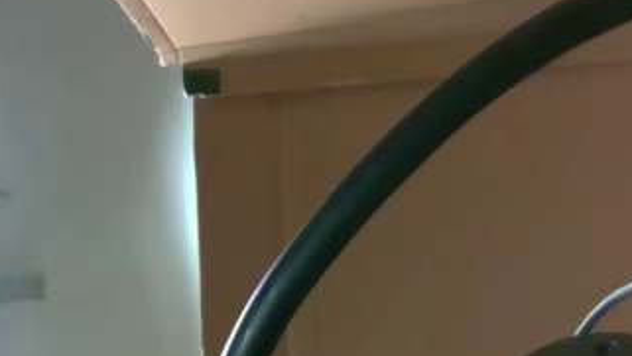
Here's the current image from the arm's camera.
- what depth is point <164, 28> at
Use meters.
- approximately 0.964 metres
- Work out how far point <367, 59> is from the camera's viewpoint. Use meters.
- approximately 0.994 metres
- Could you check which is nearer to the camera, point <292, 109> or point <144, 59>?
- point <292, 109>
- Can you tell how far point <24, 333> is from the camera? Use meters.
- approximately 2.359 metres
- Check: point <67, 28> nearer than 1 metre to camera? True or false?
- false
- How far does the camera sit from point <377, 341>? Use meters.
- approximately 0.938 metres
